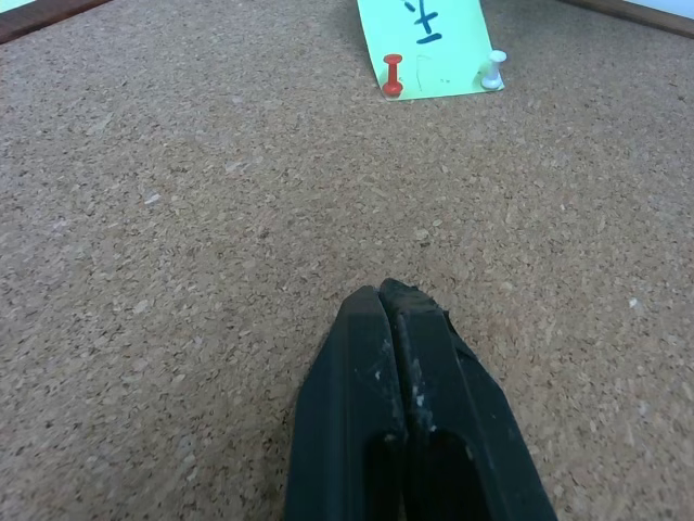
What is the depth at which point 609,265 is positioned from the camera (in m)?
0.119

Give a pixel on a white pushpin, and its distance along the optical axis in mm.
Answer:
(493, 71), 165 mm

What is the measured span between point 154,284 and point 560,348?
0.100m

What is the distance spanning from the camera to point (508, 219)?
0.127 m

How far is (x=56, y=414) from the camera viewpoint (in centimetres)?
8.6

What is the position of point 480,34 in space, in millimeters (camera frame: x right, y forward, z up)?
(56, 177, 97)

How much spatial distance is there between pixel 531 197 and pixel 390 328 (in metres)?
0.081

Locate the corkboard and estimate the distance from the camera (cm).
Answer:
(196, 250), 11.2 cm

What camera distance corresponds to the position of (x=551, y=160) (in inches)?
5.72

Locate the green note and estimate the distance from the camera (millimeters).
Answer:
(425, 46), 176 millimeters

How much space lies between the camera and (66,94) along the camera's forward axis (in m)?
0.149

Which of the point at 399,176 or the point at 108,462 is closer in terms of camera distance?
the point at 108,462

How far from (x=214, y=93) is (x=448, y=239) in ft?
0.330

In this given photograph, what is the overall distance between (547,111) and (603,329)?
9.6 cm

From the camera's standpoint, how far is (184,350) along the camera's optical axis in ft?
0.315

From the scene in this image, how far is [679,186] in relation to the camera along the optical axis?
0.142 meters

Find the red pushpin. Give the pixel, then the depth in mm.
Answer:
(393,74), 157 mm

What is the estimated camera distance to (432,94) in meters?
0.163

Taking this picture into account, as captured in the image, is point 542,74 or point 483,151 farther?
point 542,74

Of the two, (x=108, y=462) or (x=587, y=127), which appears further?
(x=587, y=127)

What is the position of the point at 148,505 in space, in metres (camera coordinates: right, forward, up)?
(-0.037, 0.078, -0.045)
